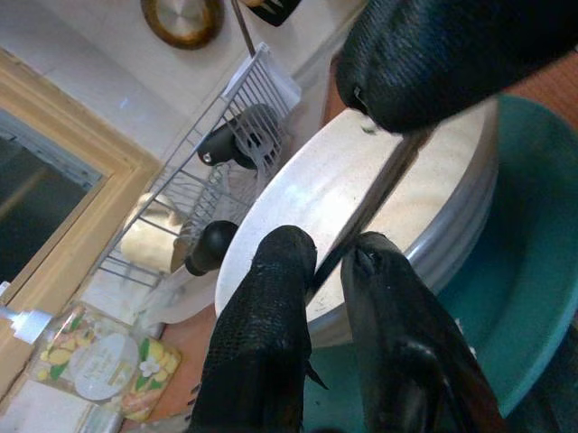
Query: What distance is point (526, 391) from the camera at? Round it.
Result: 9 centimeters.
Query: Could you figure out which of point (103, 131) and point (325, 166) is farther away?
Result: Point (103, 131).
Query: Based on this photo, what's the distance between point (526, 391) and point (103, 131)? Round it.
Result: 71 centimeters.
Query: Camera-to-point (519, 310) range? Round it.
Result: 11 centimeters.
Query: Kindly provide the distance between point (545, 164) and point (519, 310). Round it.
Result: 6 centimeters.
